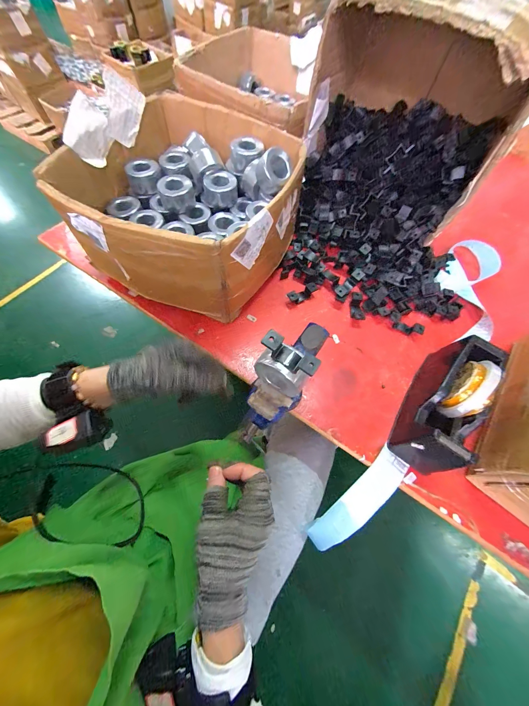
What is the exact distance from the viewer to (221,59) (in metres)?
0.690

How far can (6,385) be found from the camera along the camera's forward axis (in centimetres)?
29.0

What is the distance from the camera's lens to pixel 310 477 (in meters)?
0.450

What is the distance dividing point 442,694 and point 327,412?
1.234 meters

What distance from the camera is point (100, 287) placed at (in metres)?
1.538

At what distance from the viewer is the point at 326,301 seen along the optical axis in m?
0.501

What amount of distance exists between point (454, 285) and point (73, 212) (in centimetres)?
67.9

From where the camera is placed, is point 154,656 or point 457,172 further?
point 457,172

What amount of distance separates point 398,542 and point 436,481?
3.725ft

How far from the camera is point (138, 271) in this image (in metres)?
0.395

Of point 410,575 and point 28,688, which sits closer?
point 28,688

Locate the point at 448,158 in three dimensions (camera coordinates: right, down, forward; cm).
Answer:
(35.5, -37.6, 47.3)

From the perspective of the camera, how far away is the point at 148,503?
0.402 m

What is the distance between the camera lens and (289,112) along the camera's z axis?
0.508 meters

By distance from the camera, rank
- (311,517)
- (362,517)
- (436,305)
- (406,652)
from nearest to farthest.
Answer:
(362,517) → (311,517) → (436,305) → (406,652)

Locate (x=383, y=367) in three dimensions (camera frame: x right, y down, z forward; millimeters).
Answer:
(215, 27, 443)

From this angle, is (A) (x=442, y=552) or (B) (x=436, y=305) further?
(A) (x=442, y=552)

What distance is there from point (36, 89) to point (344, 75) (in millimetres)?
2458

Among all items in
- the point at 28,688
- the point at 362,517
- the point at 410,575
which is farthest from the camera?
the point at 410,575

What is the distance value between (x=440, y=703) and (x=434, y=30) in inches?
72.09

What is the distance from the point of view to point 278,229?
16.18 inches

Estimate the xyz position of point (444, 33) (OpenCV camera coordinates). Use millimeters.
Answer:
(316, -558, 429)

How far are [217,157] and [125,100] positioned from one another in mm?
170
